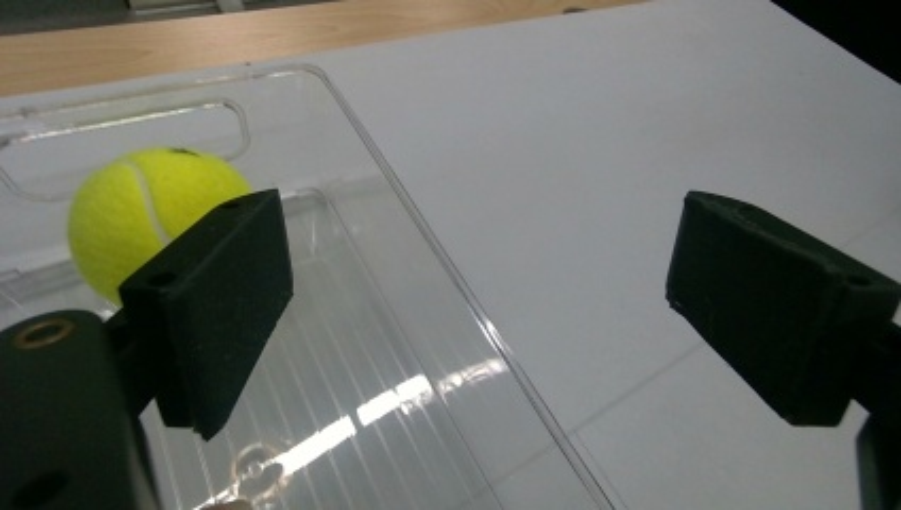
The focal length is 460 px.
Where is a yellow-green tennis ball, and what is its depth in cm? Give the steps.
Location: (143, 217)
Opposite edges: (77, 265), (203, 154)
Size in pixels = sqrt((203 - 77)^2 + (265 - 154)^2) = 168 px
Actual size ≈ 5.7 cm
Depth = focal length * actual size / size in pixels = 460 * 5.7 / 168 = 15.6 cm
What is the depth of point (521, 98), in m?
0.342
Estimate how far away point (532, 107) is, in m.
0.337
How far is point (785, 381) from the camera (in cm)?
7.2
